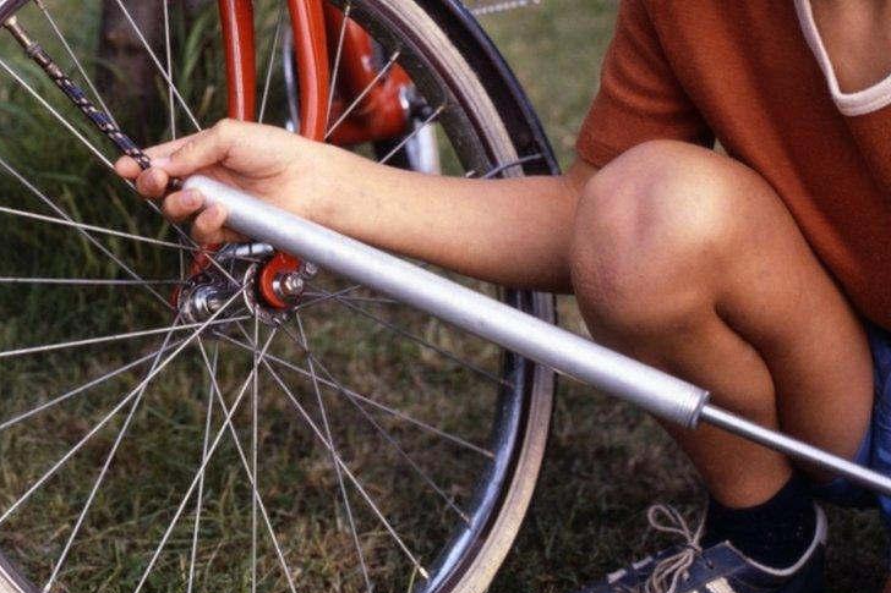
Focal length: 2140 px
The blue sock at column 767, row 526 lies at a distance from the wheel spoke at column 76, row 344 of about 0.5 meters.
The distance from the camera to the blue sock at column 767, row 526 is 1.6 meters.
